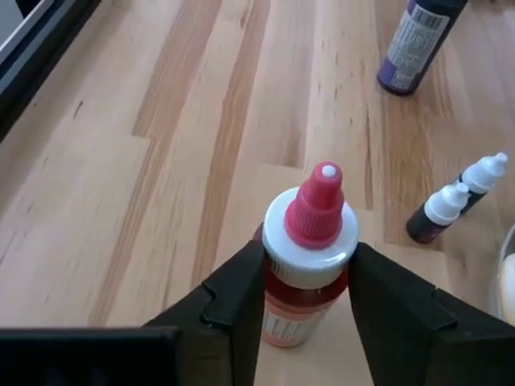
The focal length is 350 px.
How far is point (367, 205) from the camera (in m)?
0.222
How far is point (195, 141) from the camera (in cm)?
23.0
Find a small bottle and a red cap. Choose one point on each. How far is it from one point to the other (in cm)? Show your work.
Small bottle: at (437, 214), depth ≈ 18.9 cm
Red cap: at (314, 213), depth ≈ 8.9 cm
Gap in the image plane ≈ 7.6 cm
Depth gap = 18.9 - 8.9 = 10.0 cm
Straight-line distance = √(gap in the image plane² + depth gap²) = √(7.6² + 10.0²) = 12.6 cm
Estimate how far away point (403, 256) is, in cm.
20.6
